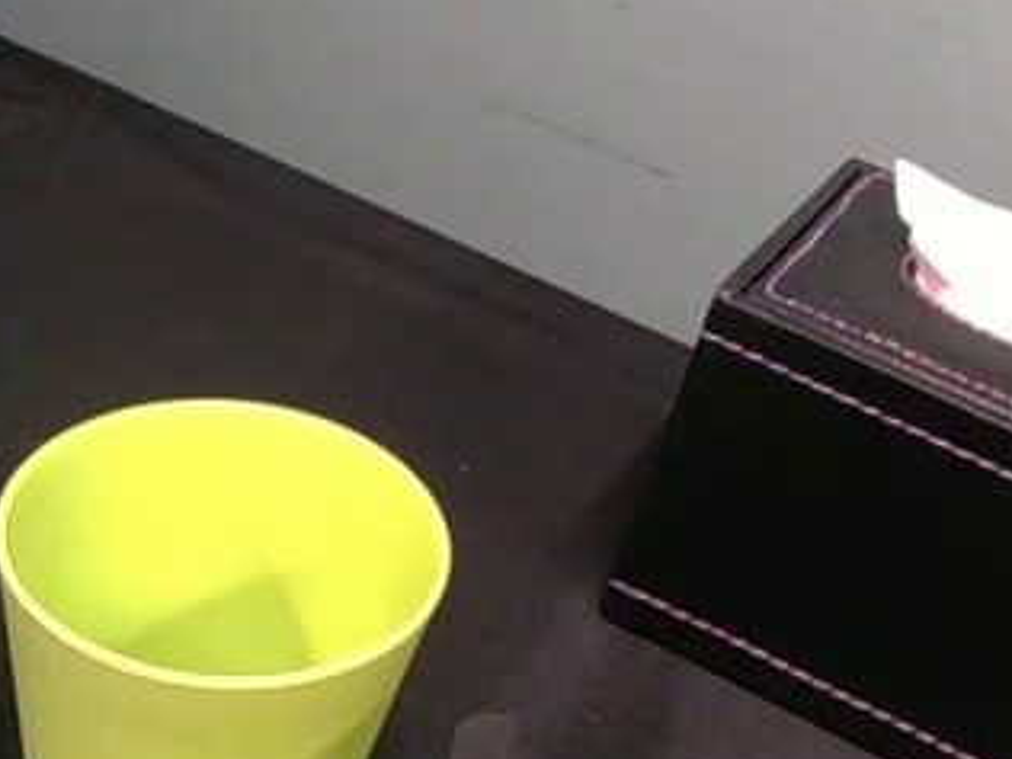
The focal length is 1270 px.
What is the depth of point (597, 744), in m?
0.281
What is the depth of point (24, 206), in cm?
39.6
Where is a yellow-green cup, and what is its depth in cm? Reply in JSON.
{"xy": [225, 568], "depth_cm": 21.8}
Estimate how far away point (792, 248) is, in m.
0.305
